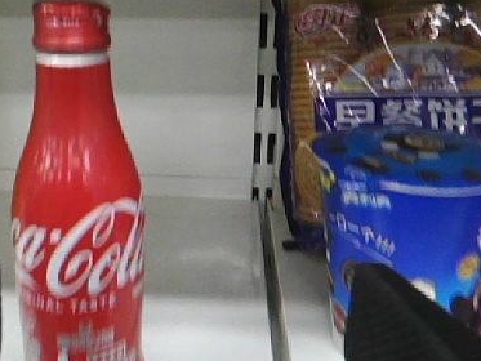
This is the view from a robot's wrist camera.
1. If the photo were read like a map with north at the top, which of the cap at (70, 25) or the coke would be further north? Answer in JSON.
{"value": "the cap"}
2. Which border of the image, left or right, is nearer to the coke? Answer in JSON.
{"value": "left"}
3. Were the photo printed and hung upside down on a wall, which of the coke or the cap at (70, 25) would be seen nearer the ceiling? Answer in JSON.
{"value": "the coke"}
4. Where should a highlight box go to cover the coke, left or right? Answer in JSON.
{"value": "left"}
